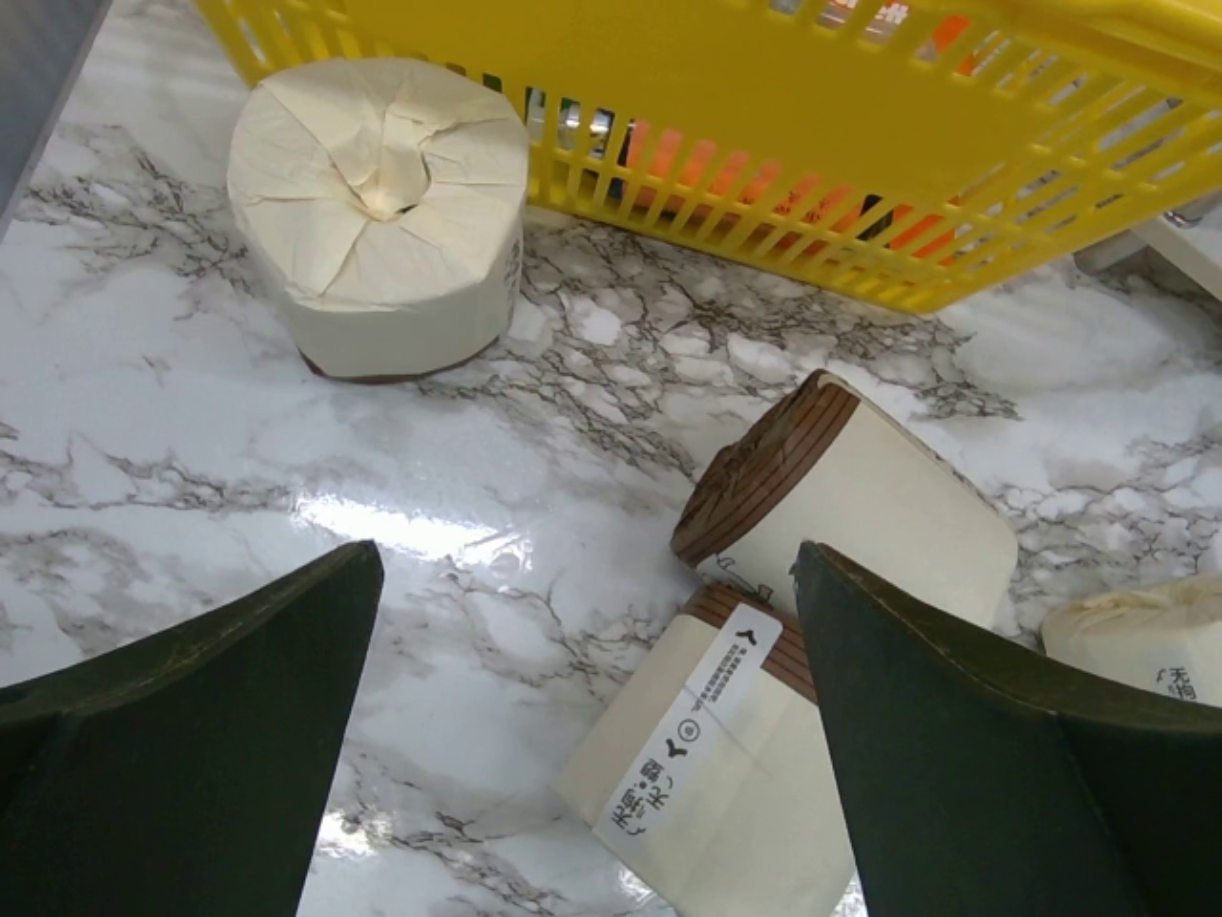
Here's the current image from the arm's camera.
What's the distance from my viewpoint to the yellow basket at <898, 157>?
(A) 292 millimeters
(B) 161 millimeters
A
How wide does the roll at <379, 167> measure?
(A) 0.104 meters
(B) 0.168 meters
A
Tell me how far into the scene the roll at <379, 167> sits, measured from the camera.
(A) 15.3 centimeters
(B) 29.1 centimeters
B
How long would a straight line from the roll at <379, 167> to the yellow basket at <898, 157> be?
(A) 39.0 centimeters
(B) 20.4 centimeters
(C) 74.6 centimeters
B
